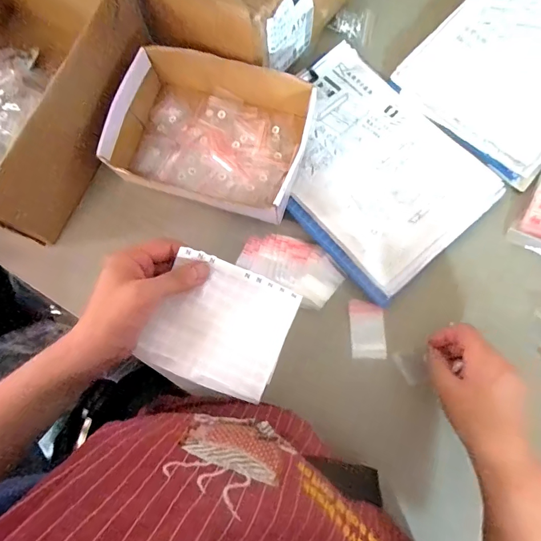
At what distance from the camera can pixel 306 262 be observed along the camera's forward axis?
0.478 metres

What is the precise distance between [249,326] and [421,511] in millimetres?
291

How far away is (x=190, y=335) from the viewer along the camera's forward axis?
346 millimetres

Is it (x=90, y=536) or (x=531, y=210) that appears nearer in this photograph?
(x=90, y=536)

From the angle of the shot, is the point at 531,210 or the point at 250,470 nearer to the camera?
the point at 250,470

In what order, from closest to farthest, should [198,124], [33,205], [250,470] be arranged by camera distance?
1. [250,470]
2. [33,205]
3. [198,124]

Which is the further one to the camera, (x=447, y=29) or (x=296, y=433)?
(x=447, y=29)

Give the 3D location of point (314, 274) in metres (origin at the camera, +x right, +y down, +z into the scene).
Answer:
(0.055, 0.005, 0.478)

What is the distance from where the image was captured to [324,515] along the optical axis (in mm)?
252

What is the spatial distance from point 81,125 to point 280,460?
17.00 inches

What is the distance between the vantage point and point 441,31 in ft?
1.751

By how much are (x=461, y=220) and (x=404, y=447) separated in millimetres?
284

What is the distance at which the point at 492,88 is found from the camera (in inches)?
20.14

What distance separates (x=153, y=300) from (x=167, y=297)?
0.013m

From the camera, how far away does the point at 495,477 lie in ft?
1.057

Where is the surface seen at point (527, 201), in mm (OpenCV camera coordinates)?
(324, -87, 483)

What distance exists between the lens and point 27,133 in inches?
15.68

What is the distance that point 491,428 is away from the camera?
0.335m

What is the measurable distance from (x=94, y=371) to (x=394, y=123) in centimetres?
46.4

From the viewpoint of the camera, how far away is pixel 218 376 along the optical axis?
34.5cm

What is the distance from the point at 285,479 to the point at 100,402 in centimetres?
31.8

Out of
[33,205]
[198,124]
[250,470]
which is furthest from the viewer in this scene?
[198,124]

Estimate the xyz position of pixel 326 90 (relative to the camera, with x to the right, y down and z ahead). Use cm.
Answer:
(7.7, -24.8, 52.7)
